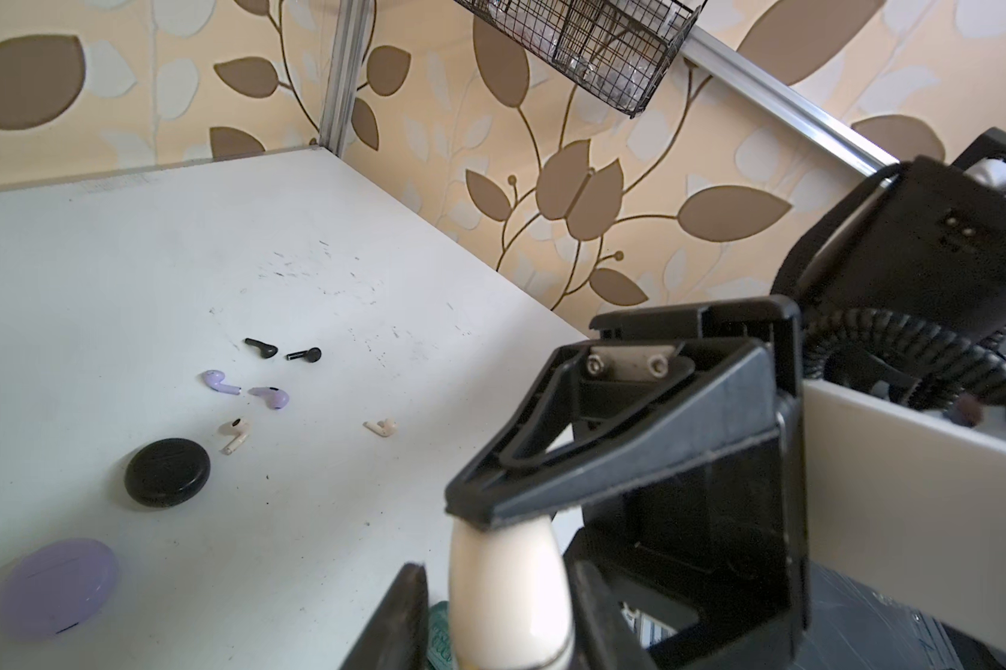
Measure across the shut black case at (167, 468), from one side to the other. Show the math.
True span ~ 4.8 cm
Edges: (167, 438), (167, 507)
Apparent span = 507 - 438 = 69 px
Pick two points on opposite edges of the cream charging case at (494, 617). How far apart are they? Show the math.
True span ~ 2.2 cm
Edges: (448, 621), (572, 613)
Apparent span = sqrt((572 - 448)**2 + (621 - 613)**2) = 124 px
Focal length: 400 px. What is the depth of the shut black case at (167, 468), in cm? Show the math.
Distance from the camera = focal length * true span / apparent span = 400 * 4.8 / 69 = 27.8 cm
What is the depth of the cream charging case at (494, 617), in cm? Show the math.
Distance from the camera = focal length * true span / apparent span = 400 * 2.2 / 124 = 7.1 cm
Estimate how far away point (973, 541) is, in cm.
9.2
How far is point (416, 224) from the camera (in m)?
0.72
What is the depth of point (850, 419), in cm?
10.7
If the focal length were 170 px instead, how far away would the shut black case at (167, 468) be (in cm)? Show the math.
Distance from the camera = focal length * true span / apparent span = 170 * 4.8 / 69 = 11.8 cm
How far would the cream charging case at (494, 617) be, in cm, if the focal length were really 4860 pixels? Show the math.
Distance from the camera = focal length * true span / apparent span = 4860 * 2.2 / 124 = 86.2 cm
